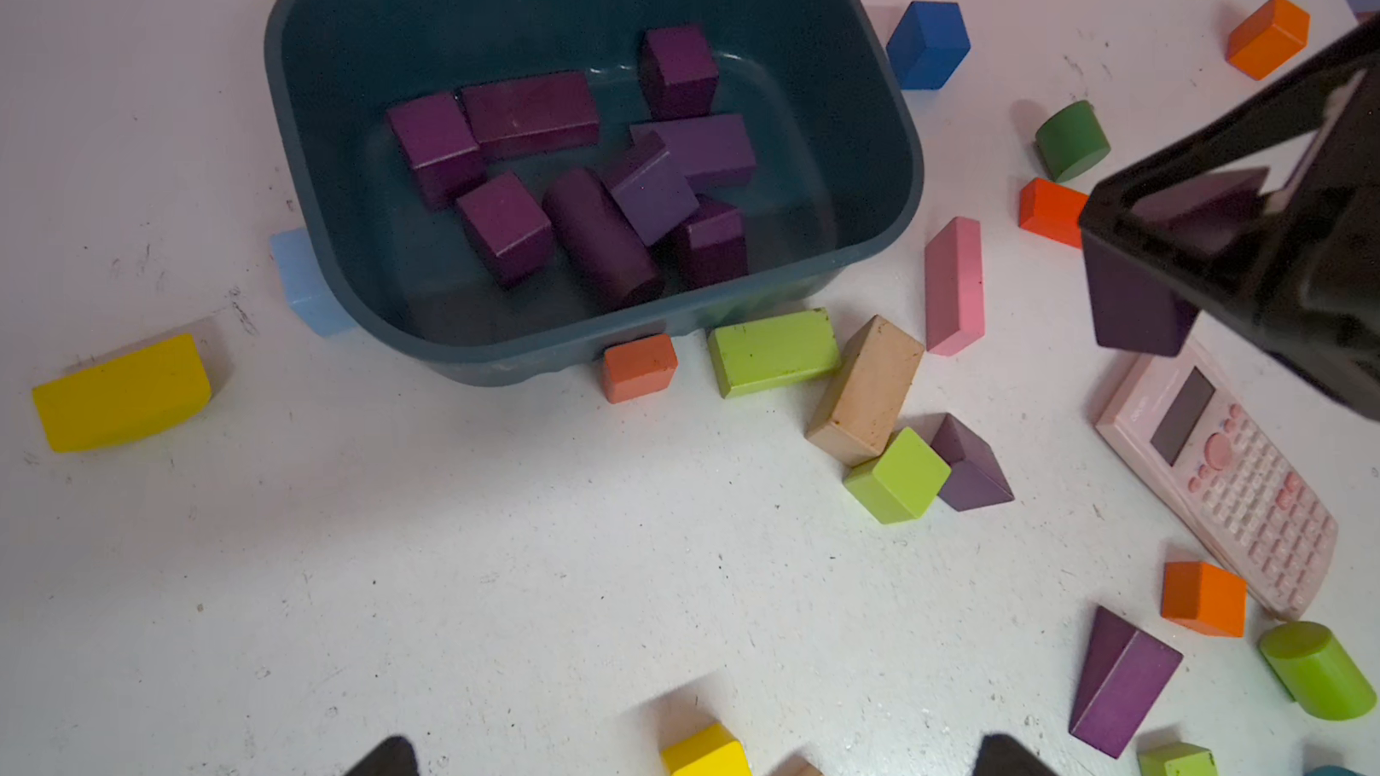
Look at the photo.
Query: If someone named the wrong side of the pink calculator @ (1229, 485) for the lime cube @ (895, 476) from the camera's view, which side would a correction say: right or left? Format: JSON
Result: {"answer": "left"}
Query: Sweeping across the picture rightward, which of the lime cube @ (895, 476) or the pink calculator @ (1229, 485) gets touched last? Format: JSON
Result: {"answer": "the pink calculator"}
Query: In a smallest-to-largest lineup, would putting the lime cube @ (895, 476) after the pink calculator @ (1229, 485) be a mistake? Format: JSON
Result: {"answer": "yes"}
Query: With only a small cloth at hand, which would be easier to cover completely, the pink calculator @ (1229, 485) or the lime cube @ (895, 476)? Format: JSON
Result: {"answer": "the lime cube"}
